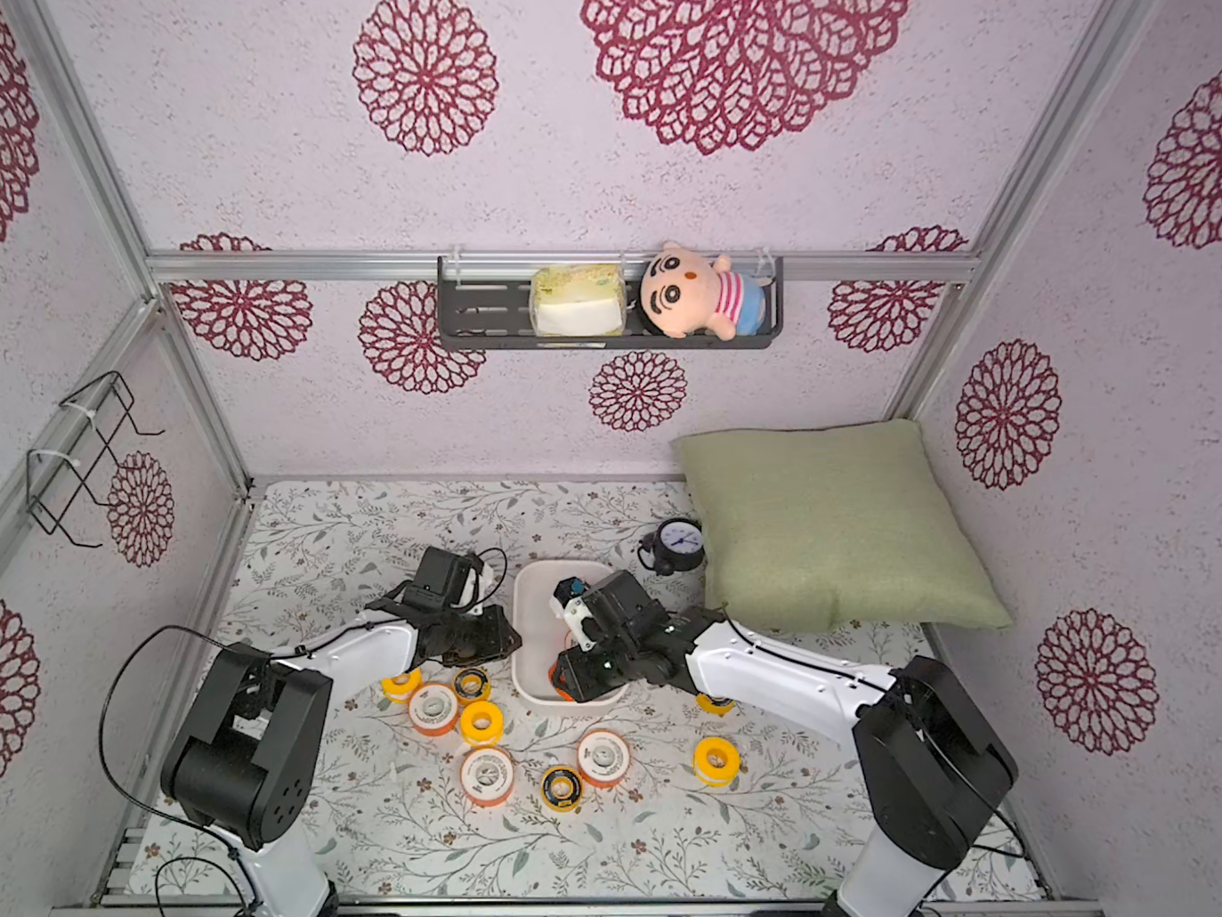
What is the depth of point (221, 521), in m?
1.25
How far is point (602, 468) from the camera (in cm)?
127.9
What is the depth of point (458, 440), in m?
1.22
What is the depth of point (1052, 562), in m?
0.85
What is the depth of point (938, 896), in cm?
79.8
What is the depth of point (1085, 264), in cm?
80.0
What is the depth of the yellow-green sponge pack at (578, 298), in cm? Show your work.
Real span ≈ 13.8 cm
Edges: (528, 298), (627, 298)
Apparent span = 627 - 528 = 99 px
Focal length ≈ 660 px
Depth = focal length × real span / apparent span = 660 × 13.8 / 99 = 92.0 cm
